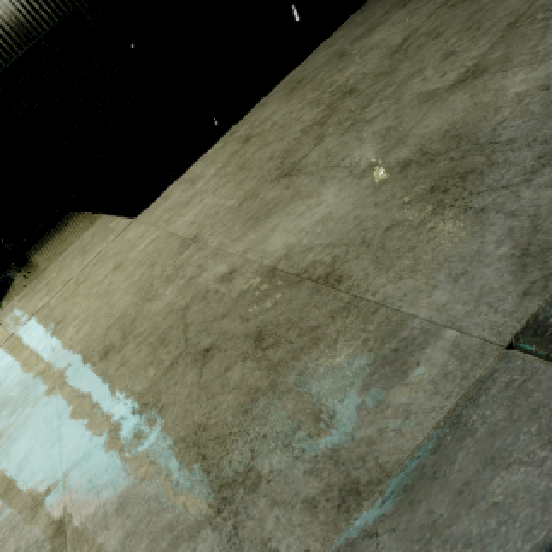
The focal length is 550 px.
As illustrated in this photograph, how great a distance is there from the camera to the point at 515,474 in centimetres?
107

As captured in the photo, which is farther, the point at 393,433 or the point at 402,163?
the point at 402,163

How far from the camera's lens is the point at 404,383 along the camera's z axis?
1.43 meters

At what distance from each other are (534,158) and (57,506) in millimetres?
2057

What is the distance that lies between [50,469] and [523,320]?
1.99 metres

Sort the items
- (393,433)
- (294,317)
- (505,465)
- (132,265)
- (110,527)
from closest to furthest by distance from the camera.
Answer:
(505,465) → (393,433) → (110,527) → (294,317) → (132,265)

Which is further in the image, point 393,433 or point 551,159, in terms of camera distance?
point 551,159

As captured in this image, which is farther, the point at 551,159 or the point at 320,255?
the point at 320,255

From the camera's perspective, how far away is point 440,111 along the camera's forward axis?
2.56m

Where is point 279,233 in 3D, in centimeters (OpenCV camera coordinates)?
(0, -22, 271)

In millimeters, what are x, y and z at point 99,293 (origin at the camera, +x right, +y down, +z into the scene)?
(-1435, 135, 4273)

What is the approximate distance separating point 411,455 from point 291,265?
3.97 feet

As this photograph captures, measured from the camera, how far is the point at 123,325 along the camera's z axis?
322 centimetres

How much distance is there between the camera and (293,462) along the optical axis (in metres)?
1.46

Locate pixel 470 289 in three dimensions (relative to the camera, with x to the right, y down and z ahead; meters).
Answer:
(0.49, 0.03, 1.54)

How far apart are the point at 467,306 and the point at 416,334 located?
0.14 m

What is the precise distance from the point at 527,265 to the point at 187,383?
125cm

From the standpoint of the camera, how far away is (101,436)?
227 cm

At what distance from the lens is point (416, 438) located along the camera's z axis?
4.23ft

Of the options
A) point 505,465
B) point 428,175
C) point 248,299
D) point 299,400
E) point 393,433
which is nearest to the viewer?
point 505,465

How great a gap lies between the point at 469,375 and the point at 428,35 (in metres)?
2.99

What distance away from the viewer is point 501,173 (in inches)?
73.4

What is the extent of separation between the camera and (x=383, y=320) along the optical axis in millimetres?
1671
